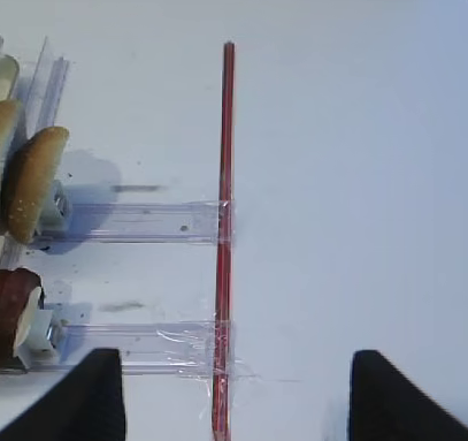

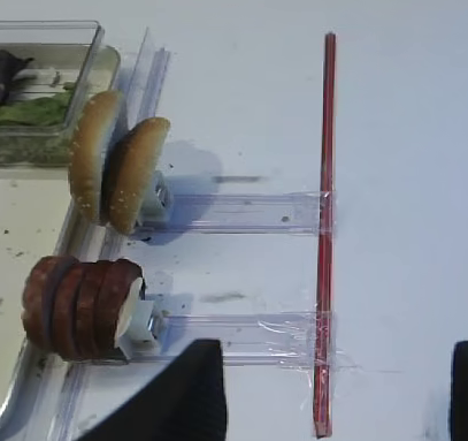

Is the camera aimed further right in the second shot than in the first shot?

no

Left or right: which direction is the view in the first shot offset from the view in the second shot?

right

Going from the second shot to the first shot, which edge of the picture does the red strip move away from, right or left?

right

